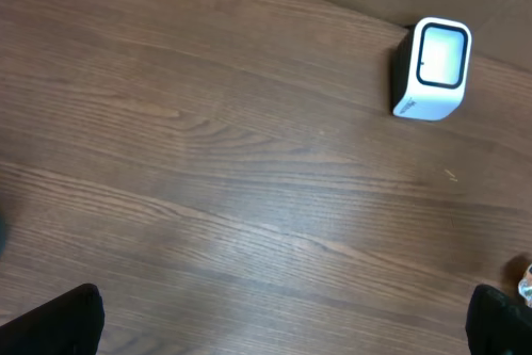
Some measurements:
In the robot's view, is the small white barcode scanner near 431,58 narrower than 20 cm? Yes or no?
yes
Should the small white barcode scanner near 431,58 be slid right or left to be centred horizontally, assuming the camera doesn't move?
left
